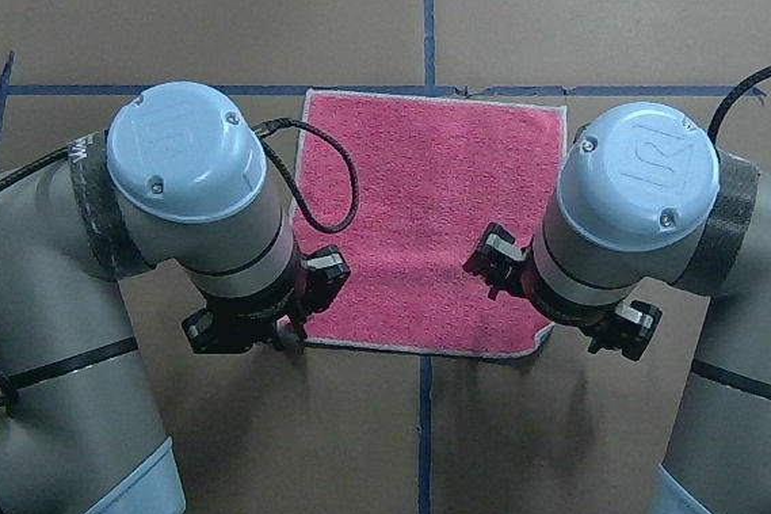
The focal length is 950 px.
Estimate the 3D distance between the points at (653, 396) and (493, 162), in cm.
25.0
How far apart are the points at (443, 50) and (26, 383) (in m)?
0.522
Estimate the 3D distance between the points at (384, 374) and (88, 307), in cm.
32.7
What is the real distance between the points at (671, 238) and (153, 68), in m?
0.588
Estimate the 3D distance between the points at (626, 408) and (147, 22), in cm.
58.0
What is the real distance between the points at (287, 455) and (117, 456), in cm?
28.6
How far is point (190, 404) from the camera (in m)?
0.792
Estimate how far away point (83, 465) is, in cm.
50.1
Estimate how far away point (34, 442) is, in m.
0.500
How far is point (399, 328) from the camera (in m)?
0.815
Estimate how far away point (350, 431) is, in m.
0.785
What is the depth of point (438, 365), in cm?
80.1
